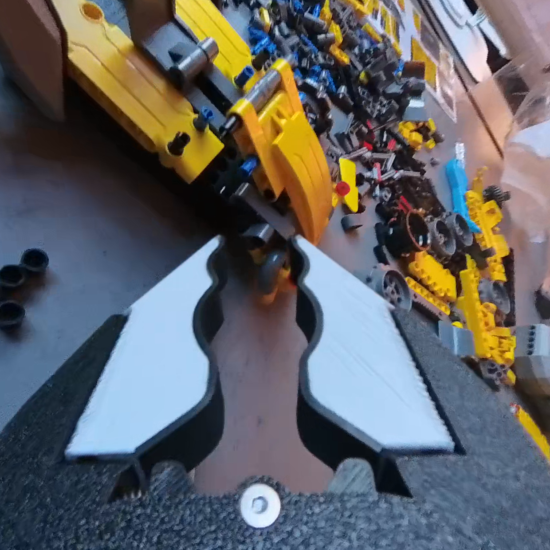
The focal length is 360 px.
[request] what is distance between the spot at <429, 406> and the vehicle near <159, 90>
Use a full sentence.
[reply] In the real scene, the spot at <429, 406> and the vehicle near <159, 90> are separated by 130 millimetres, point to point.
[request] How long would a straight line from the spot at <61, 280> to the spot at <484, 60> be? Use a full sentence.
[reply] The spot at <61, 280> and the spot at <484, 60> sit about 694 millimetres from each other.
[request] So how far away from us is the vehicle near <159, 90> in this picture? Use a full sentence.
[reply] The camera is separated from the vehicle near <159, 90> by 128 millimetres.
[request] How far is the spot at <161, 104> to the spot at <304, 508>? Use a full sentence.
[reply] The estimated distance from the spot at <304, 508> to the spot at <161, 104> is 130 millimetres.
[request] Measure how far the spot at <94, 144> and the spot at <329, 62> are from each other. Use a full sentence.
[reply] From the spot at <94, 144> to the spot at <329, 62> it is 197 millimetres.
